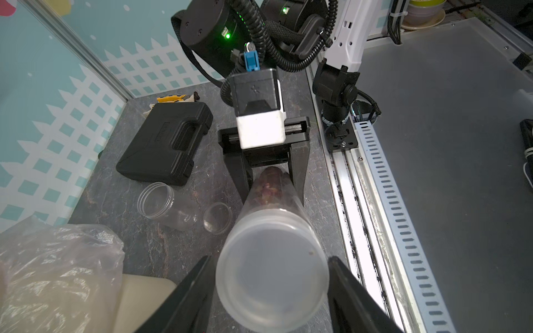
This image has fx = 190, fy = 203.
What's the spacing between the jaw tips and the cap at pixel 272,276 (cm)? Roughly 1 cm.
